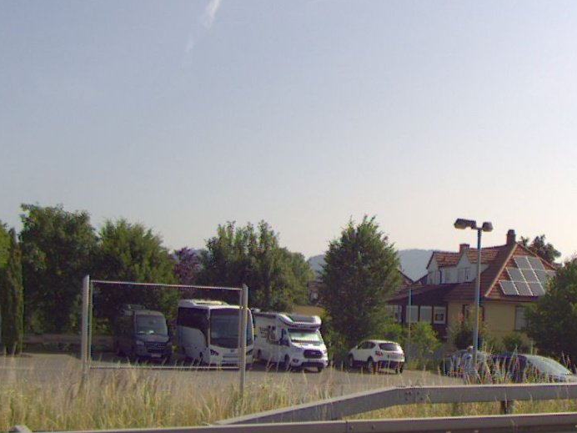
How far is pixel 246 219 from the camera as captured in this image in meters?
50.4

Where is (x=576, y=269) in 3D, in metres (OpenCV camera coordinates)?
(16.57, 2.93, 46.87)

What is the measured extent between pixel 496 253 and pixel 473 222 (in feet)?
127

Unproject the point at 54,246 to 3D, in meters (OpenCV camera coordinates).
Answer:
(-13.81, 1.79, 49.01)

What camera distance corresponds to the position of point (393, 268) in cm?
4668

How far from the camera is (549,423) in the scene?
781 cm

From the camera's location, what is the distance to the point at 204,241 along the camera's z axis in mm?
49752

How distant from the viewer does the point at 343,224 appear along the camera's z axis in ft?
154

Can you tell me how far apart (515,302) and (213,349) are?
76.9 feet

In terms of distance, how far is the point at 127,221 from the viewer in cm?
5224

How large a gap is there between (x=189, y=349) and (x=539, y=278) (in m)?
25.0

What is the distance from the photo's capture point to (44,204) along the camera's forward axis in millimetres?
49709

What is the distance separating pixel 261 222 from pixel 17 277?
1472 cm

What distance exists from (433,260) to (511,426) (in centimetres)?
5700

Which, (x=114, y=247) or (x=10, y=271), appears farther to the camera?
(x=114, y=247)

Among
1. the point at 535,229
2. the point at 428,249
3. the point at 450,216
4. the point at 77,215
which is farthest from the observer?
the point at 535,229

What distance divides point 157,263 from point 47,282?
6.50 meters

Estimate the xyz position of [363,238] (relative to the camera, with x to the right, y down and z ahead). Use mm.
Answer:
(4234, 1230, 46436)

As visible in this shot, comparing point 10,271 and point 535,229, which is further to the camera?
point 535,229

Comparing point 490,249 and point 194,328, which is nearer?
point 194,328

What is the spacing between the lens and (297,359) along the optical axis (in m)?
42.8

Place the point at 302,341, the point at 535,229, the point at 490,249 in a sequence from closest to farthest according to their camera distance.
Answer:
the point at 302,341 < the point at 490,249 < the point at 535,229

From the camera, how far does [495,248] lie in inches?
2306
